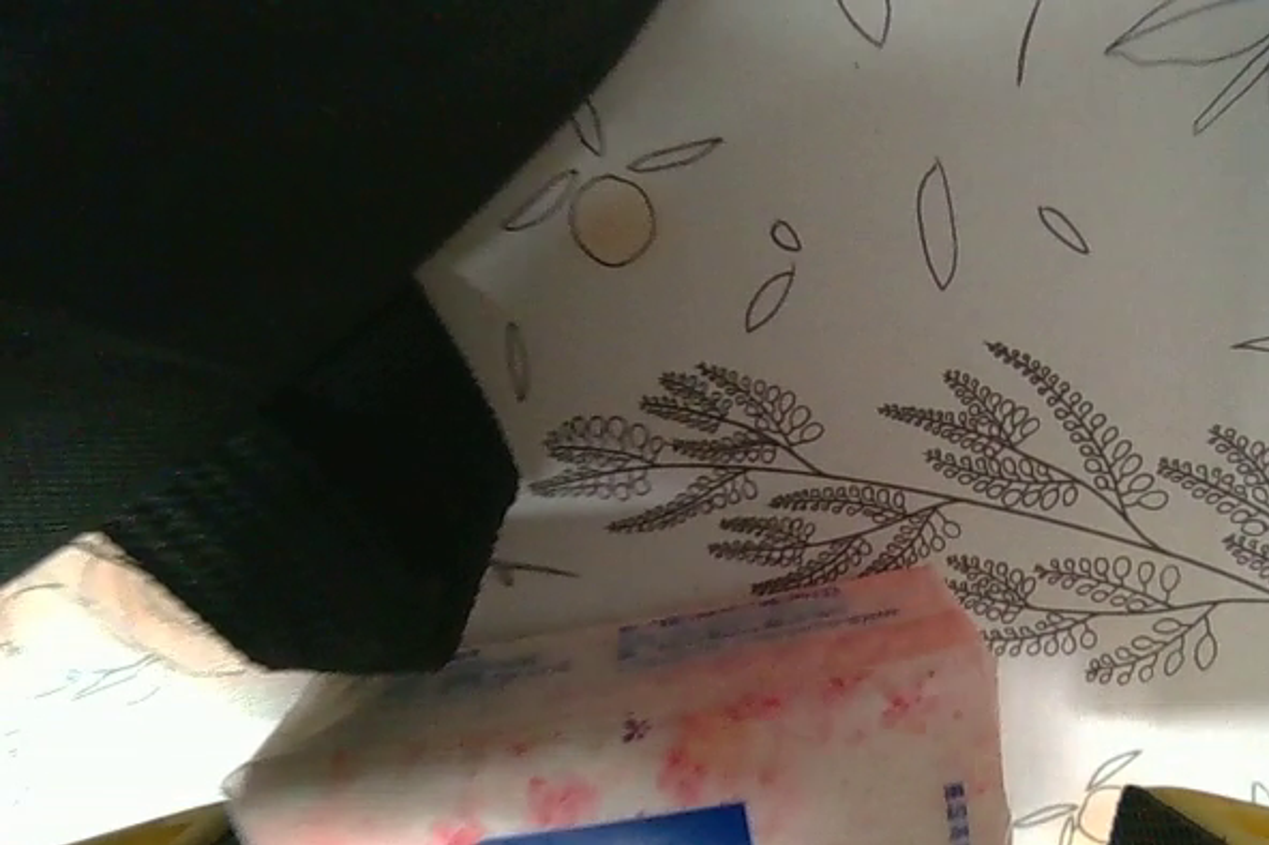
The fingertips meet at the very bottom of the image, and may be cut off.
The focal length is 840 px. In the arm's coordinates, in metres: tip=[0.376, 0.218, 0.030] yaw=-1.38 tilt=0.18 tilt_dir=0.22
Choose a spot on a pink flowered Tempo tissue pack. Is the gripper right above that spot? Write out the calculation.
Pink flowered Tempo tissue pack: at (815, 732)
Where the gripper would land: (702, 833)
Offset right in the image ≈ 0.011 m
Offset up in the image ≈ 0.018 m
Image right, in the arm's axes = (cos(yaw), sin(yaw)) = (cos(-1.38), sin(-1.38)) = (0.190, -0.982)
Image up, in the arm's axes = (-sin(yaw), cos(yaw)) = (0.982, 0.190)
Move = offset right × image right + offset up × image up = 0.011 × (0.190, -0.982) + 0.018 × (0.982, 0.190) = (0.020, -0.007) m
New position = tip + move = (0.376, 0.218) + (0.020, -0.007) = (0.396, 0.211) m
Length of the move = √(0.020² + (-0.007)²) = 0.021 m
Lined up (within 0.02 m)? 0.021 ≥ 0.02, so no
